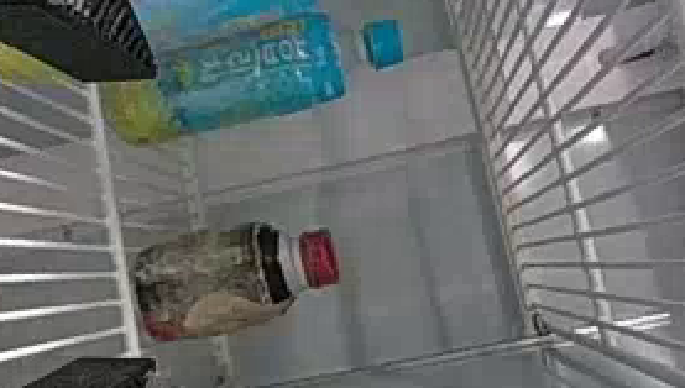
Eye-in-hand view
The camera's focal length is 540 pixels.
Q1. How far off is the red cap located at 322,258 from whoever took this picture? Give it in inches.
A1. 13.2 inches from the camera.

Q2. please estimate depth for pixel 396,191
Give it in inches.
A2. Approximately 20.4 inches.

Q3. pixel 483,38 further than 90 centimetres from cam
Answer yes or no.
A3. no

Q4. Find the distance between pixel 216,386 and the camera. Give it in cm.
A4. Depth: 46.4 centimetres.

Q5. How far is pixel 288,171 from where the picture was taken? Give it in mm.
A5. Approximately 514 millimetres.

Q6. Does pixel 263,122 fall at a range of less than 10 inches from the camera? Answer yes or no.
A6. no

